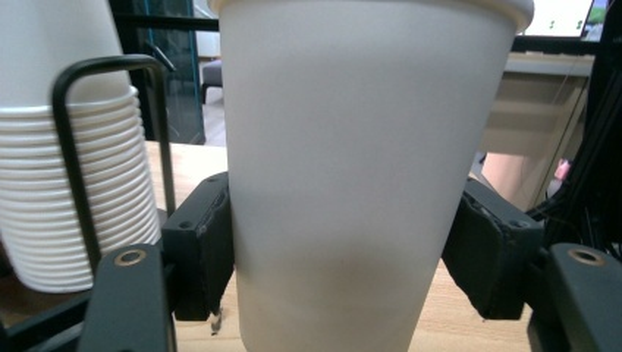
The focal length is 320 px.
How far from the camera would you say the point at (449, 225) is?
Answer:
7.6 cm
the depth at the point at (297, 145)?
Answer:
5.9 cm
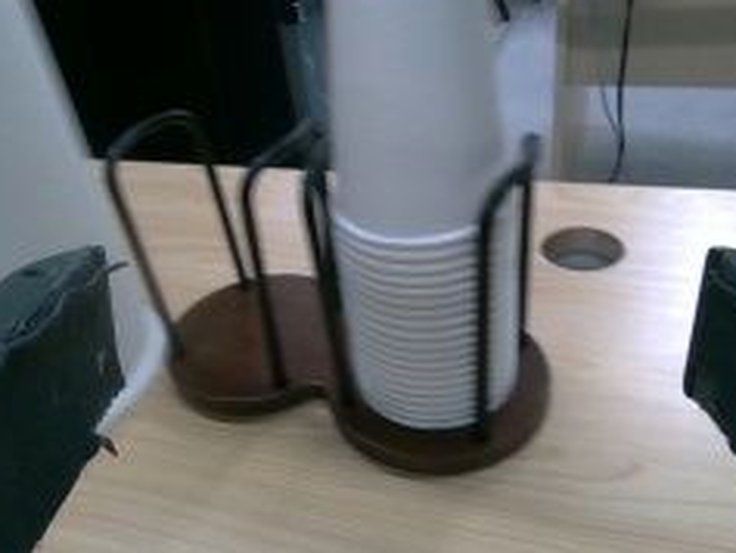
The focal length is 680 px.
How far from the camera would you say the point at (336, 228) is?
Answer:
26.5 cm
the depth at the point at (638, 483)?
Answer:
28.1 cm
